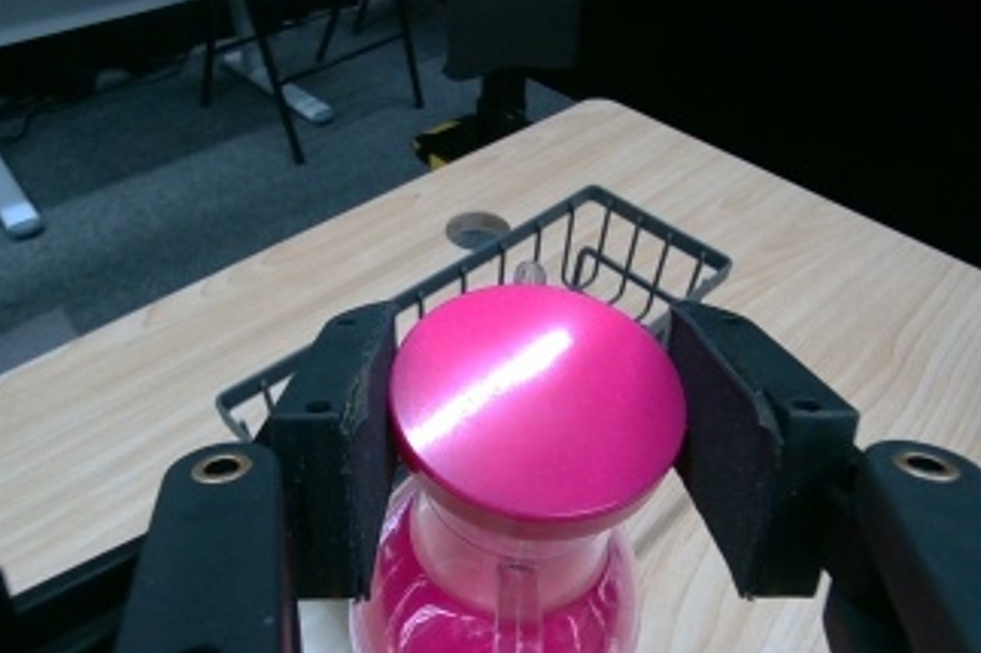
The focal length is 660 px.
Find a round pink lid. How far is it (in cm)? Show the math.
Position in the image: (533, 387)
Opposite edges: (393, 411), (684, 411)
Size in the image = 684 - 393 = 291 px
Actual size ≈ 3.9 cm
Distance = focal length · actual size / size in the image = 660 · 3.9 / 291 = 8.8 cm
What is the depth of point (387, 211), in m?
0.517
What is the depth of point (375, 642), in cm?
12.9
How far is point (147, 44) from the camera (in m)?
2.044
